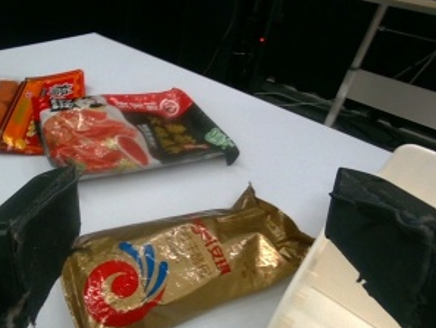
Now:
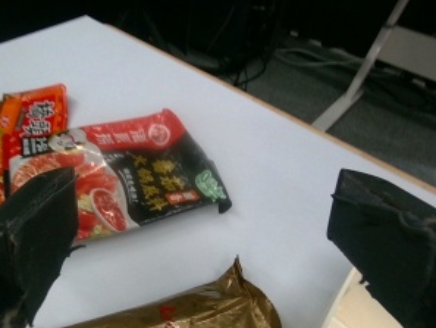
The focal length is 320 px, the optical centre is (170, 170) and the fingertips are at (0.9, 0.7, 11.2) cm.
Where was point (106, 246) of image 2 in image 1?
[129, 180]
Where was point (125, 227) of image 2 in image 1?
[147, 162]
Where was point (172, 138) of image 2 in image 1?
[181, 111]
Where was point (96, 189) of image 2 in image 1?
[119, 135]
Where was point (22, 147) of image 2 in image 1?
[51, 104]
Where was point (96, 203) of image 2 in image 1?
[120, 144]
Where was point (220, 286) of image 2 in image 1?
[235, 207]
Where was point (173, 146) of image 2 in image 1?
[182, 115]
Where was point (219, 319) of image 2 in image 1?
[240, 221]
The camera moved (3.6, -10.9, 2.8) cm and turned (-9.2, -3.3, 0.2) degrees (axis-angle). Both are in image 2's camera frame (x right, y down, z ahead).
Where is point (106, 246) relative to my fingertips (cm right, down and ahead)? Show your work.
Same point in image 1: (129, 180)
Lens distortion: small
Without the rotation = (129, 180) rotated by (9.2, 3.3, -0.2) degrees = (147, 129)
Parallax in y = 129 - 246 = -117 px
Pixels from centre = 129 - 170 = -41 px
Depth = (focal length * move down - pixels from centre * move ahead) / parallax = (320 * (-10.9) - (-41) * 2.8) / (-117) = (-3488 - (-114.8)) / (-117) = -3373.2 / (-117) = 28.8 cm
Right of the camera = (x - centre x) * depth / focal length = (106 - 170) * 28.8 / 320 = -5.8 cm
Down from the camera = (y - centre y) * depth / focal length = (246 - 170) * 28.8 / 320 = 6.8 cm
Offset = (right, down, depth) - fingertips = (-5.8, 6.8, 28.8) - (0.9, 0.7, 11.2) = (-6.7, 6.1, 17.6) cm
Would closing now pinch that exact spot? no
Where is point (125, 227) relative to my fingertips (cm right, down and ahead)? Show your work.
Same point in image 1: (147, 162)
Lens distortion: small
Without the rotation = (147, 162) rotated by (9.2, 3.3, -0.2) degrees = (165, 110)
Parallax in y = 110 - 227 = -117 px
Pixels from centre = 110 - 170 = -60 px
Depth = (focal length * move down - pixels from centre * move ahead) / parallax = (320 * (-10.9) - (-60) * 2.8) / (-117) = (-3488 - (-168)) / (-117) = -3320 / (-117) = 28.4 cm
Right of the camera = (x - centre x) * depth / focal length = (125 - 170) * 28.4 / 320 = -4.0 cm
Down from the camera = (y - centre y) * depth / focal length = (227 - 170) * 28.4 / 320 = 5.1 cm
Offset = (right, down, depth) - fingertips = (-4.0, 5.1, 28.4) - (0.9, 0.7, 11.2) = (-4.9, 4.4, 17.2) cm
Would closing now pinch that exact spot? no
